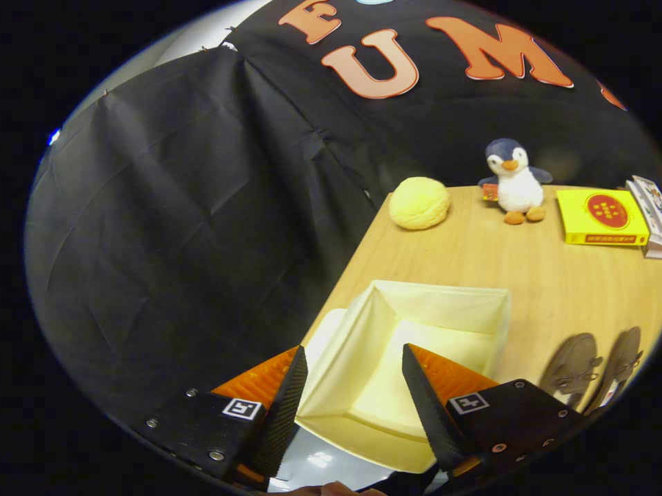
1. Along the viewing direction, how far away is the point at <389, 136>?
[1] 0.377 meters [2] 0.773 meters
[2]
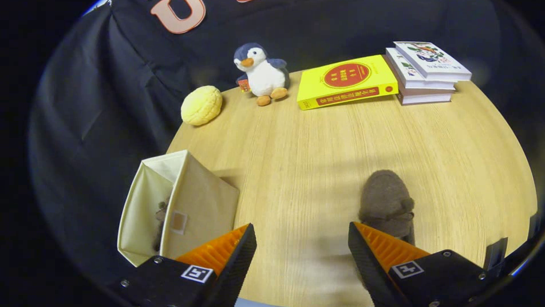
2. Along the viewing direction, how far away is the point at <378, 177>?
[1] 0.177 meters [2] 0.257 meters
[2]
